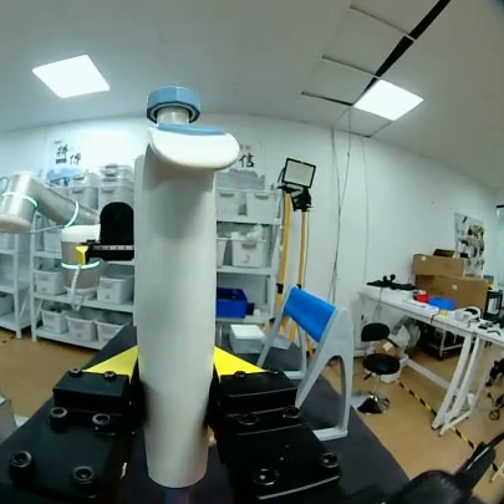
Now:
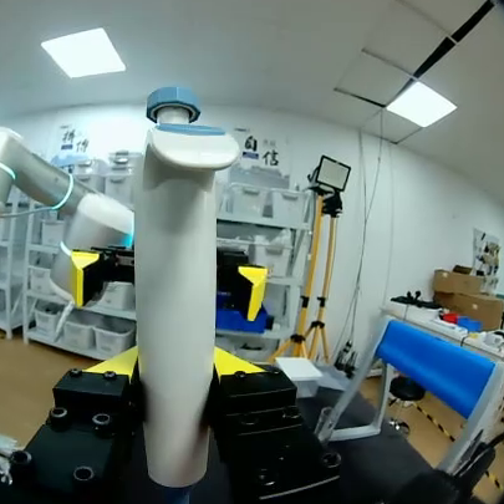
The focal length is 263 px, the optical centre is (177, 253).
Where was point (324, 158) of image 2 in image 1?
[288, 160]
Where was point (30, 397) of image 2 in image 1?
[40, 386]
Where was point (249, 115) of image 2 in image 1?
[225, 121]
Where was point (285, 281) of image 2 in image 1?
[264, 271]
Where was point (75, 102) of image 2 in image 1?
[66, 118]
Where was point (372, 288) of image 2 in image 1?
[350, 273]
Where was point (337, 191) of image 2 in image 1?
[305, 188]
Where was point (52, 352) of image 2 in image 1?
[59, 347]
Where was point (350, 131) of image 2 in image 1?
[322, 129]
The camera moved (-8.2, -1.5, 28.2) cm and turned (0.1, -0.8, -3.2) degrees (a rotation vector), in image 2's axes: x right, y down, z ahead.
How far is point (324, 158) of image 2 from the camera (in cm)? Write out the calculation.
Same point in image 1: (288, 160)
Lens distortion: too large to triangulate
Estimated depth ≈ 147.6 cm
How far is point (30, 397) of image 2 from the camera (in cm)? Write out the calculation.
Same point in image 1: (40, 386)
Lens distortion: too large to triangulate
Estimated depth ≈ 137.4 cm
